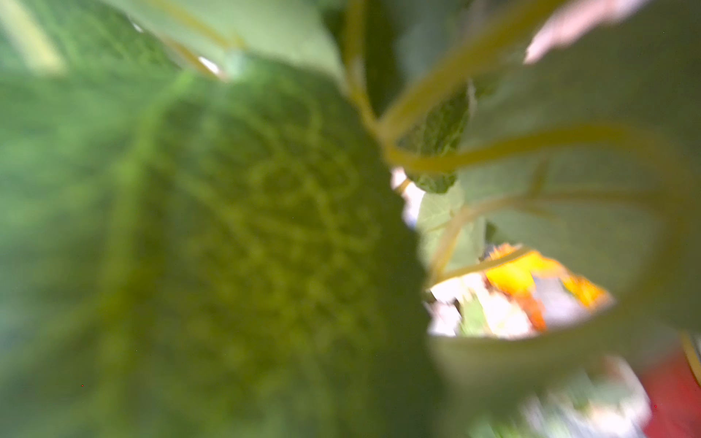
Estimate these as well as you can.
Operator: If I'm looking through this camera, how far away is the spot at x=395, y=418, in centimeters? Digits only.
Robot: 5.6
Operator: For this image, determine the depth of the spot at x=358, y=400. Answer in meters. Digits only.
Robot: 0.052
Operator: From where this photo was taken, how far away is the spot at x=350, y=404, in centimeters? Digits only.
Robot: 5.1
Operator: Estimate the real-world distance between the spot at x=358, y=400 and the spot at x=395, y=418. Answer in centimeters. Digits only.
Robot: 1.2
